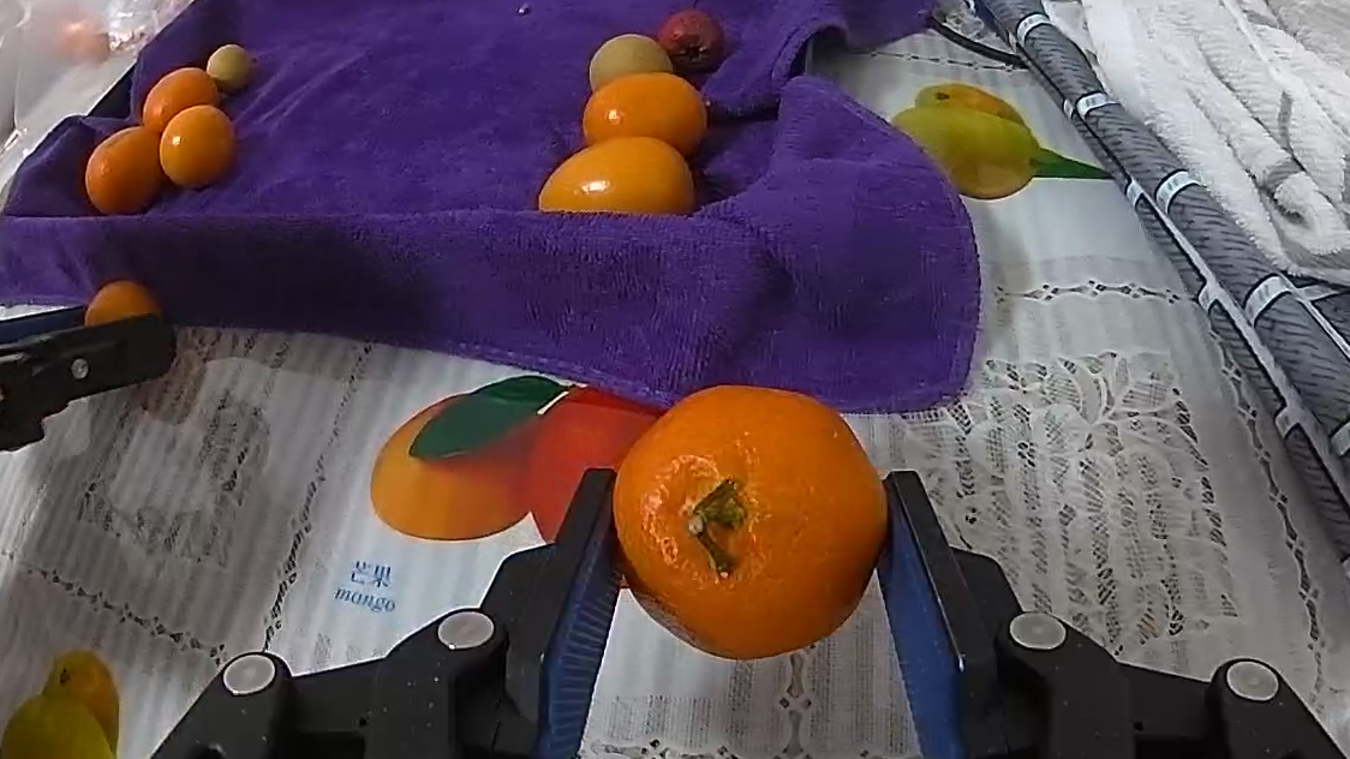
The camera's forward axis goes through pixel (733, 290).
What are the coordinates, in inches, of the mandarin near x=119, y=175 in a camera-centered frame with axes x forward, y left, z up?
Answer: (8.4, 9.9, 2.0)
